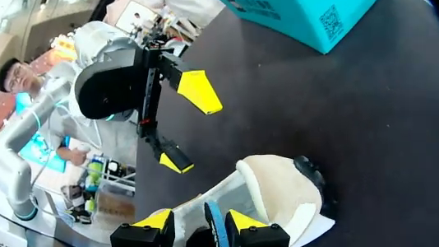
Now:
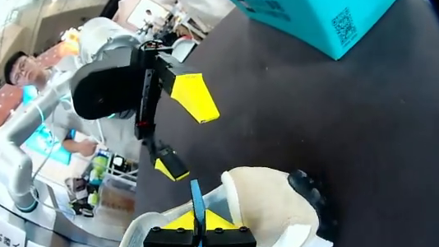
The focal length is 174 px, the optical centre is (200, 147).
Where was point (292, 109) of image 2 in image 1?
[286, 102]
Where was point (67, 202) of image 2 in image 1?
[64, 210]
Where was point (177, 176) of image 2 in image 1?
[182, 168]
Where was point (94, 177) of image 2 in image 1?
[89, 183]
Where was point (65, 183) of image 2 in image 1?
[61, 191]
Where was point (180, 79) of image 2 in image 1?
[186, 75]
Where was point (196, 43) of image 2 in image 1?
[186, 44]
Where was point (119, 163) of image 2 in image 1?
[114, 168]
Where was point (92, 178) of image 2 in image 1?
[88, 184]
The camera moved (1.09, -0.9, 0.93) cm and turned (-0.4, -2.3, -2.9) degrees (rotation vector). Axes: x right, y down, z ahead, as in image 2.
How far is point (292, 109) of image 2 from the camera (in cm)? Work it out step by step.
In image 1: (286, 102)
Lens distortion: too large to triangulate
Depth ≈ 20.8 cm
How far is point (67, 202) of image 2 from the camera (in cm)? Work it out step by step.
In image 1: (64, 210)
Lens distortion: too large to triangulate
Depth ≈ 182.5 cm
